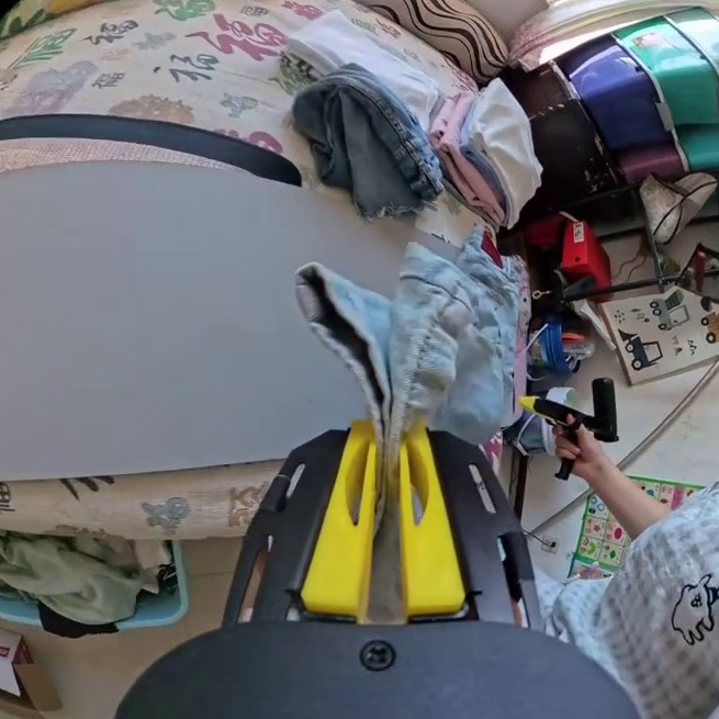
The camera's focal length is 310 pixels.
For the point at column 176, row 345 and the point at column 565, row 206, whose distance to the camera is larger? the point at column 565, row 206
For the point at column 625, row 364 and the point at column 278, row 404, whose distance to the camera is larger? the point at column 625, row 364
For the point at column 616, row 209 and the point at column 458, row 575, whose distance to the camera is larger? the point at column 616, row 209
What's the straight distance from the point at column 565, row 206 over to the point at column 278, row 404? roughly 175.5 cm
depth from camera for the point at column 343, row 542 roughly 6.8 cm
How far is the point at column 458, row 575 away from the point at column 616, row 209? roughly 202.7 cm
